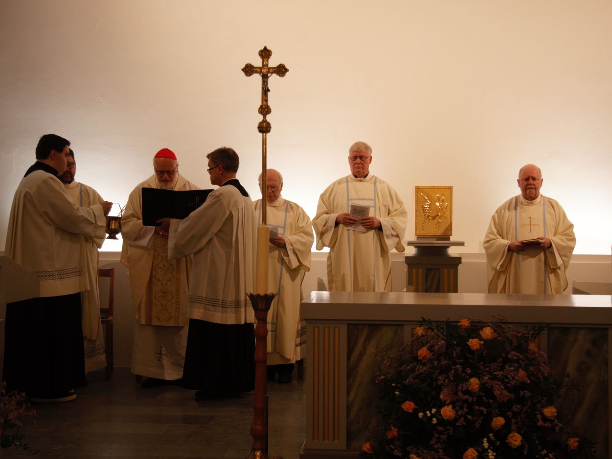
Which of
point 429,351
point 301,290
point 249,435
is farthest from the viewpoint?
point 301,290

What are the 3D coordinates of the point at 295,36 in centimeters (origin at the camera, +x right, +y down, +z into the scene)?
(-13, -235, 801)

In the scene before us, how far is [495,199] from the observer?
7.97 metres

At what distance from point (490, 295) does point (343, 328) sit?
92 centimetres

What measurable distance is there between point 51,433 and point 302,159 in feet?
15.0

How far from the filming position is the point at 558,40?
312 inches

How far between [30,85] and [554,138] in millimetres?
6348

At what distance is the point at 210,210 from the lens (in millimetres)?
5336

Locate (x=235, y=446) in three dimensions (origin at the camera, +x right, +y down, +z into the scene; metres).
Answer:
(-0.44, 1.37, 4.16)

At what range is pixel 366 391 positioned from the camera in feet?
10.9

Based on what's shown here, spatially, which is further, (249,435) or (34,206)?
(34,206)

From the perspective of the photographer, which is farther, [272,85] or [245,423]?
[272,85]

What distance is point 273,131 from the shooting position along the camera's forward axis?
318 inches

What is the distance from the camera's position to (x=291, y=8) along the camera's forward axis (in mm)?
8014

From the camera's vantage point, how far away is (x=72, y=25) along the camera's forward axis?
789 cm

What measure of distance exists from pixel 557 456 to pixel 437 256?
13.6ft

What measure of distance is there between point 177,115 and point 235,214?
9.76ft

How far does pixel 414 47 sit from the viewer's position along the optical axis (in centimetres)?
798

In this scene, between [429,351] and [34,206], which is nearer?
[429,351]

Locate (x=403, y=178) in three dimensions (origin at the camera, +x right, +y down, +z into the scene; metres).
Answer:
(1.18, -0.62, 7.99)

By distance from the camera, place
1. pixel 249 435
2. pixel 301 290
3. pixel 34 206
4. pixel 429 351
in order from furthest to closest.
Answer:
pixel 301 290
pixel 34 206
pixel 249 435
pixel 429 351

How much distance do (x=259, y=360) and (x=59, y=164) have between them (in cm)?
313

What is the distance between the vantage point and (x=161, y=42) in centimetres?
794
